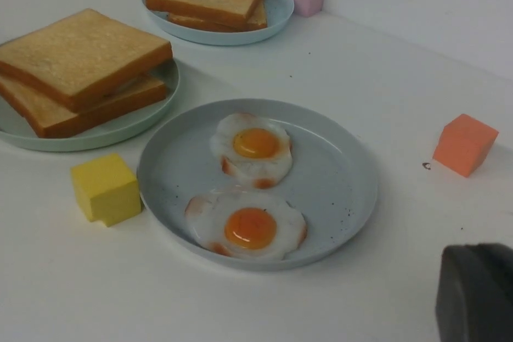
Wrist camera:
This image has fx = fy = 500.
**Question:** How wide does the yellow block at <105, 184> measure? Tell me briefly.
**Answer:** About 4 cm across.

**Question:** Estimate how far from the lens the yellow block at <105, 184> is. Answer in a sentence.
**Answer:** I'd estimate 34 cm.

